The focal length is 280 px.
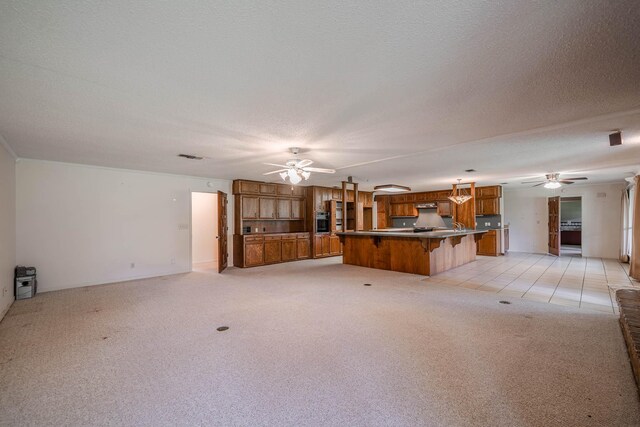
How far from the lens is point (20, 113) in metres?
2.82

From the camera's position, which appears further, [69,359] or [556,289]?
[556,289]

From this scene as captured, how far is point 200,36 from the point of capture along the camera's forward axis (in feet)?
5.47

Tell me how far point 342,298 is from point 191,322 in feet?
7.21

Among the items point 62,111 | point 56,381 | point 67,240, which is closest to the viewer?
point 56,381

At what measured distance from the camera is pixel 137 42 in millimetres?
1707

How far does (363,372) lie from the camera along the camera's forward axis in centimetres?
234

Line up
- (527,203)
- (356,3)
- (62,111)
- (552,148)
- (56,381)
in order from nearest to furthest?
(356,3)
(56,381)
(62,111)
(552,148)
(527,203)

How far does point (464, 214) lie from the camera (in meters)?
9.66

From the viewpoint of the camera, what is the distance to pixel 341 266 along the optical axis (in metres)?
7.48

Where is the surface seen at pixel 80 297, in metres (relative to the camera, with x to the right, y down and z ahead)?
(-4.05, 1.42, 4.68)

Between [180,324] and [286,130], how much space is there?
2739 mm

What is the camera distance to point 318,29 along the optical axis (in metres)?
1.61

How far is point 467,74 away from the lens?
6.92 feet

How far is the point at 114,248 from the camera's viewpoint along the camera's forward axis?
19.1ft

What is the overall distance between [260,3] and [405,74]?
3.86ft

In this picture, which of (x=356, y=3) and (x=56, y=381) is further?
(x=56, y=381)

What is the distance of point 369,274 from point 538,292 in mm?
3056

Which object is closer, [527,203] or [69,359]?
[69,359]

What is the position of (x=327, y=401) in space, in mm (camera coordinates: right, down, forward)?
(54, 1347, 1985)

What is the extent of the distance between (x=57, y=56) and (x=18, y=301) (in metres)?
4.75

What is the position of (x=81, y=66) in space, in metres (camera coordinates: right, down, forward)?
(-1.70, -1.05, 1.98)

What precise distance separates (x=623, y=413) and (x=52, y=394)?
4.04 metres
